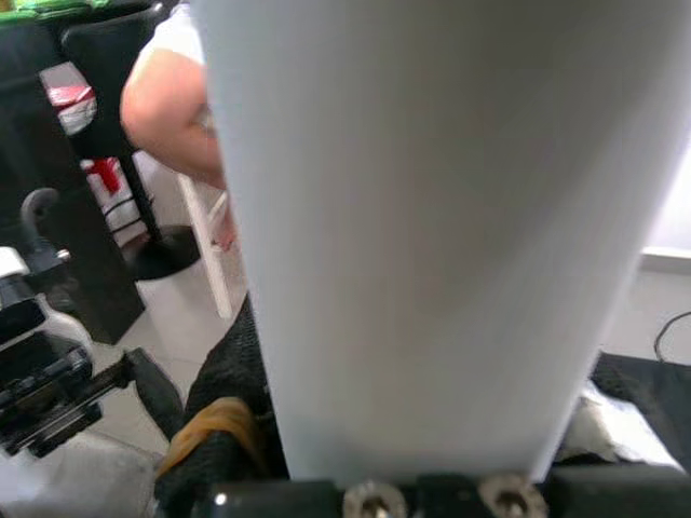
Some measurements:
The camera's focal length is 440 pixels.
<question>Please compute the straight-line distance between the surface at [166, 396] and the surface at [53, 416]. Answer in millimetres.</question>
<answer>It's about 57 millimetres.</answer>
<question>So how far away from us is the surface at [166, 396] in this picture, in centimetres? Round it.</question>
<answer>The surface at [166, 396] sits about 21 centimetres away.</answer>
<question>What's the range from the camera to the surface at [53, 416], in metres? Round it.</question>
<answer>Roughly 0.21 metres.</answer>
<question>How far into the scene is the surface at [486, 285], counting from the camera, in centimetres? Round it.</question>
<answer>It's about 5 centimetres away.</answer>
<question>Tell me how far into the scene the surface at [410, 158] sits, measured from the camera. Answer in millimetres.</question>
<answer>About 46 millimetres.</answer>
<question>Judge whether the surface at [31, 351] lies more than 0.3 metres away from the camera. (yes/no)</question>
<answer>no</answer>
